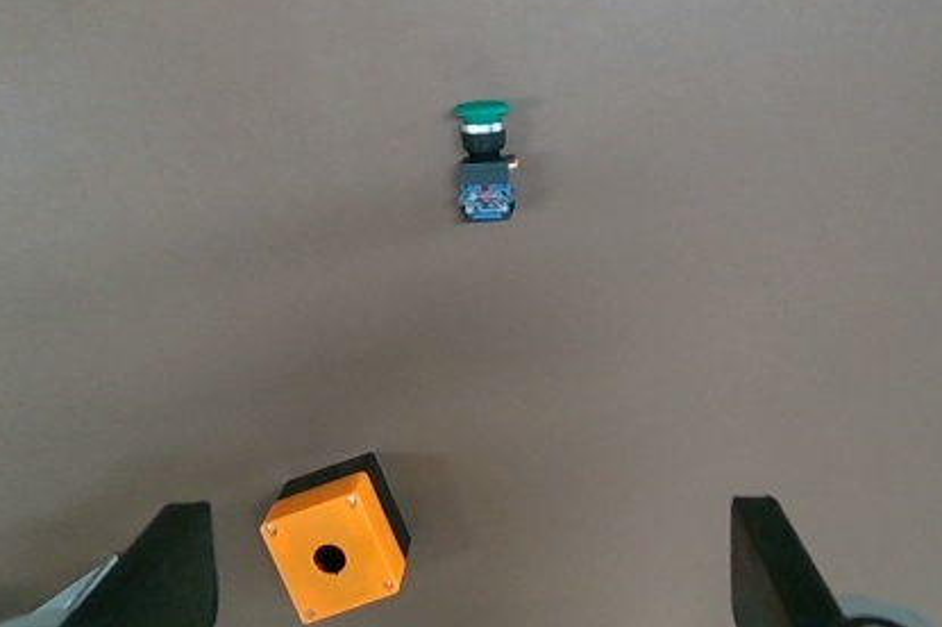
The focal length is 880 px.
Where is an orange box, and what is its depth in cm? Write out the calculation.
Position in the image: (334, 537)
Edge pixels: (313, 474), (357, 608)
Apparent size = √((357 - 313)² + (608 - 474)²) = 141 px
Real size ≈ 9.6 cm
Distance from the camera = focal length × real size / apparent size = 880 × 9.6 / 141 = 59.9 cm
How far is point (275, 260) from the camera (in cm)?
62.3
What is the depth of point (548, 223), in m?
0.617
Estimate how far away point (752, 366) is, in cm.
63.2
